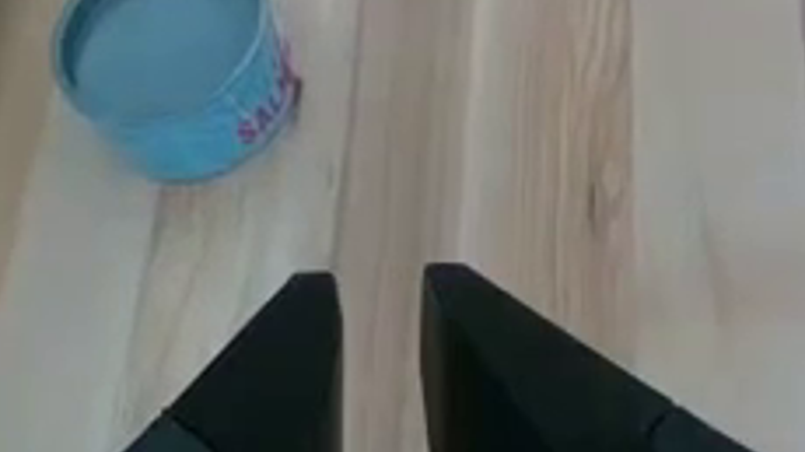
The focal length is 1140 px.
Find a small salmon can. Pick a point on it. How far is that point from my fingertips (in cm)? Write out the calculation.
Where the fingertips would meet: at (374, 318), depth ≈ 11.0 cm
Small salmon can: at (176, 61), depth ≈ 32.4 cm
Ahead = object depth - fingertip depth = 32.4 - 11.0 = 21.4 cm
Right of the fingertips ≈ -3.7 cm
Down from the fingertips ≈ -3.6 cm
Straight-line distance = √(ahead² + right² + down²) = √(21.4² + (-3.7)² + (-3.6)²) = 22.0 cm
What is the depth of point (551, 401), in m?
0.08
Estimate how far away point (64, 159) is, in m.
0.35
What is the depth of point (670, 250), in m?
0.28
